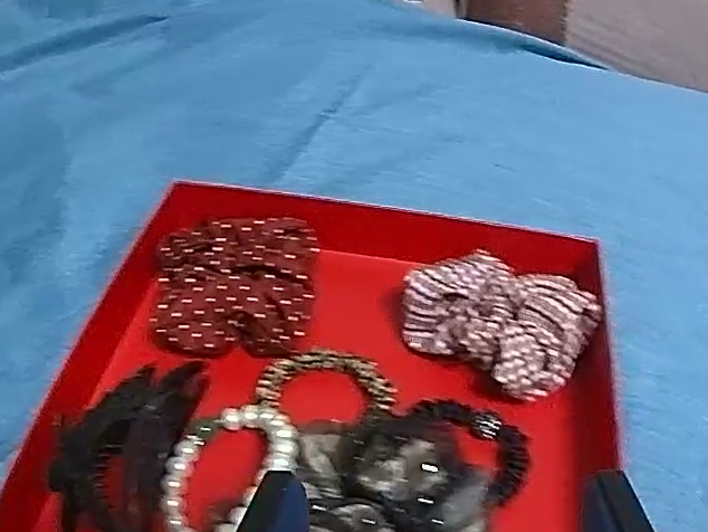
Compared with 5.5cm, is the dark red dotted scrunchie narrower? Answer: no
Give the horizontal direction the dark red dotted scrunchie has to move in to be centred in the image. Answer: right
